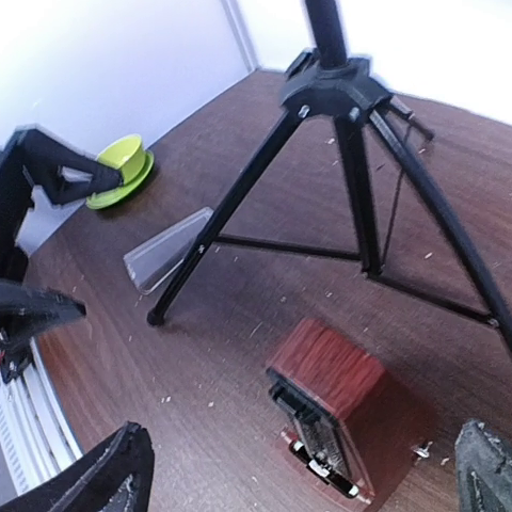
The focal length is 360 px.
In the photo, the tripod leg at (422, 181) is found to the right of the gripper.
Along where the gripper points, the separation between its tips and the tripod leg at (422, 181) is 4.8 inches.
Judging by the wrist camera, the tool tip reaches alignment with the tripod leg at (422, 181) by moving up.
